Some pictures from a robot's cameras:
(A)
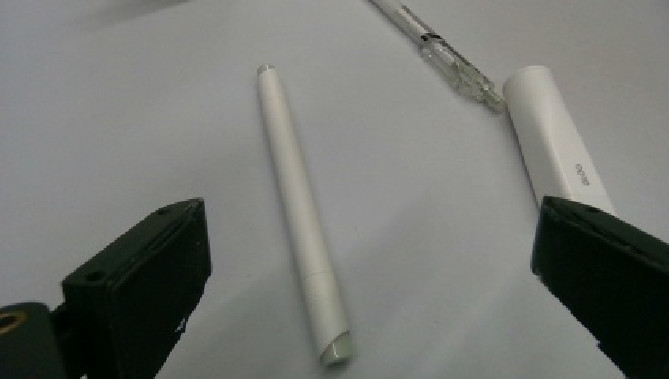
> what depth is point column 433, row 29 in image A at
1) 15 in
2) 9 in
2) 9 in
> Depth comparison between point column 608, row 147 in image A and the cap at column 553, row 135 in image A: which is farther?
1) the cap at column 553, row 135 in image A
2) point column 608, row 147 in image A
2) point column 608, row 147 in image A
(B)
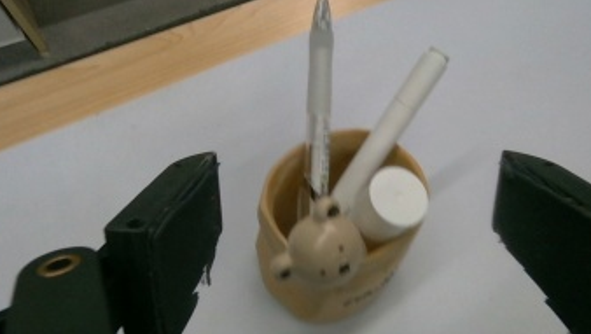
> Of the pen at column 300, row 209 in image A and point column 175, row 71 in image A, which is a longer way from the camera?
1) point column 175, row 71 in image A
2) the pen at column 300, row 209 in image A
1) point column 175, row 71 in image A
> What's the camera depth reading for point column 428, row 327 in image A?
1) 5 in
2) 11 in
1) 5 in
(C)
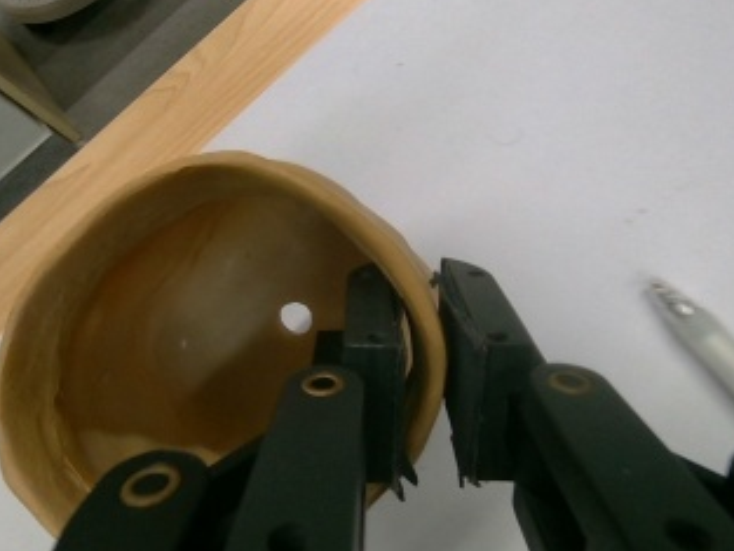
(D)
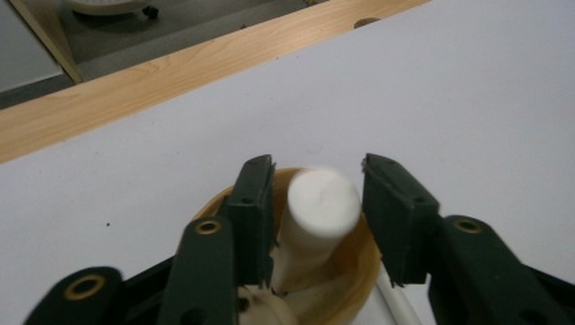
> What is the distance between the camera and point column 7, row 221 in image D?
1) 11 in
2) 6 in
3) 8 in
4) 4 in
3) 8 in
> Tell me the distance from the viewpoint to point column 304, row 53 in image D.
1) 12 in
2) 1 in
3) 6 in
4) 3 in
1) 12 in
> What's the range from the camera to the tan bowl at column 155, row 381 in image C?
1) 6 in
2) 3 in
1) 6 in
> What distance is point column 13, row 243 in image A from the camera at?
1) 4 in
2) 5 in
2) 5 in
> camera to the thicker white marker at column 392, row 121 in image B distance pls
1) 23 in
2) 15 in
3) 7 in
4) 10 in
3) 7 in
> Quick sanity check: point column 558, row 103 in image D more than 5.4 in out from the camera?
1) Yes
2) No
1) Yes
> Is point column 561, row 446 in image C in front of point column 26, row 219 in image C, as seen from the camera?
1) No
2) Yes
2) Yes
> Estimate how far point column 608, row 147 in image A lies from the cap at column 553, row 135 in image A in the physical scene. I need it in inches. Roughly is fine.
2 in
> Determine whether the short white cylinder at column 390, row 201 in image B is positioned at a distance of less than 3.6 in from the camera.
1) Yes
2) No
2) No
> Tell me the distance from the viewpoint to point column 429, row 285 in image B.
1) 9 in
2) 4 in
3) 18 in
1) 9 in
